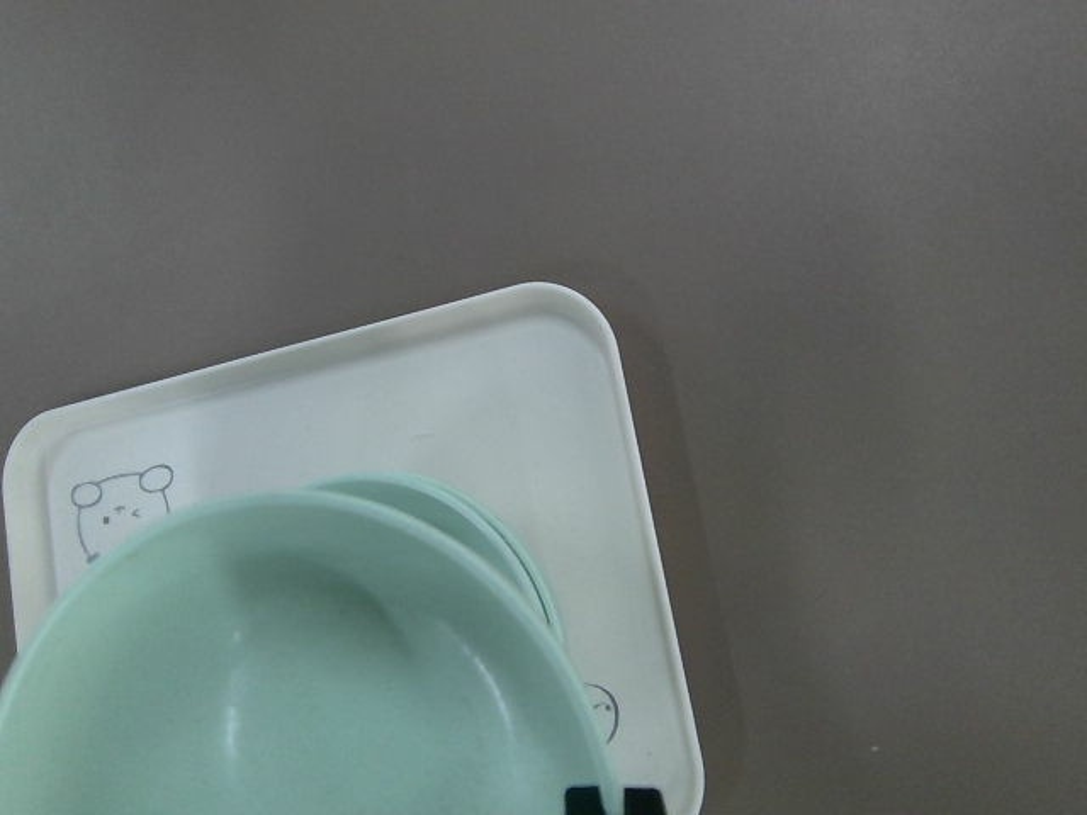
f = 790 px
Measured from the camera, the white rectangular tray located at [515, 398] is 319 millimetres away.
